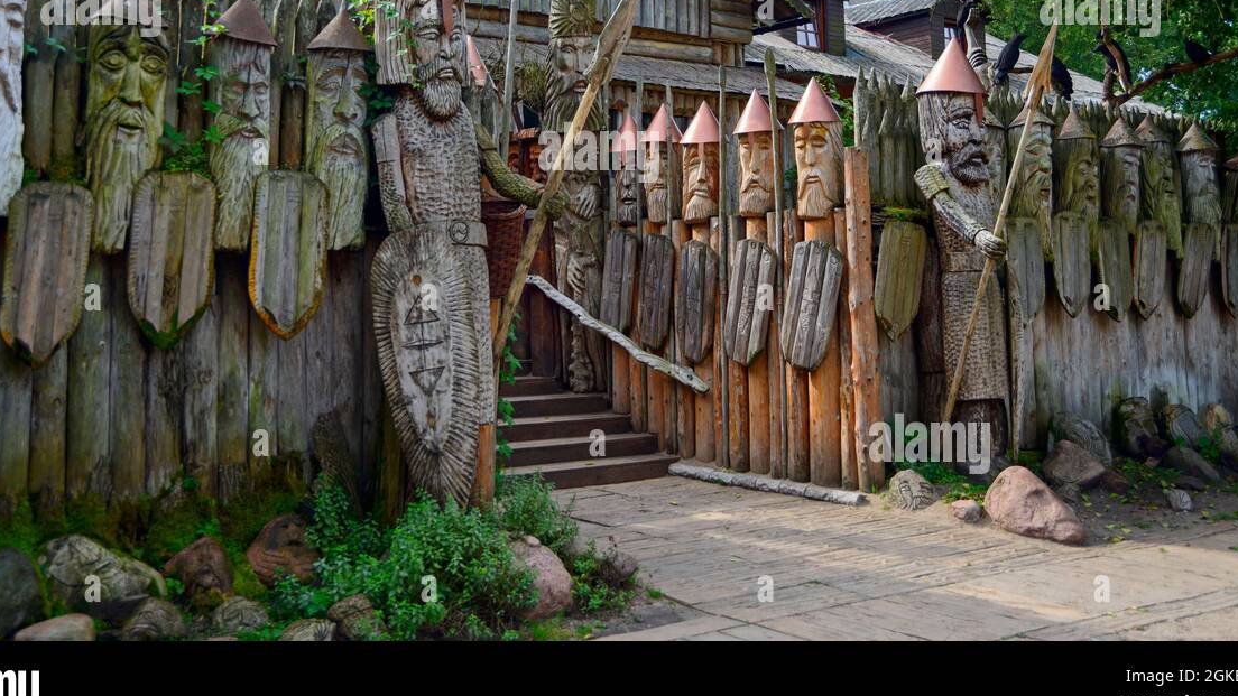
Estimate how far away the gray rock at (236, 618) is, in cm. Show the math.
Edge pixels: (210, 626), (267, 613)
Physical size ≈ 24.4 cm
Apparent size = √((267 − 210)² + (626 − 613)²) = 58 px
Focal length ≈ 1170 px
Depth = focal length × physical size ÷ apparent size = 1170 × 24.4 ÷ 58 = 492.2 cm
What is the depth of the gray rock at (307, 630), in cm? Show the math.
Edge pixels: (283, 630), (335, 629)
Physical size ≈ 21.0 cm
Apparent size = √((335 − 283)² + (630 − 629)²) = 52 px
Depth = focal length × physical size ÷ apparent size = 1170 × 21.0 ÷ 52 = 472.5 cm
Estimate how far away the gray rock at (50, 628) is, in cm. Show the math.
Edge pixels: (14, 634), (96, 634)
Physical size ≈ 30.6 cm
Apparent size = 96 − 14 = 82 px
Depth = focal length × physical size ÷ apparent size = 1170 × 30.6 ÷ 82 = 436.6 cm
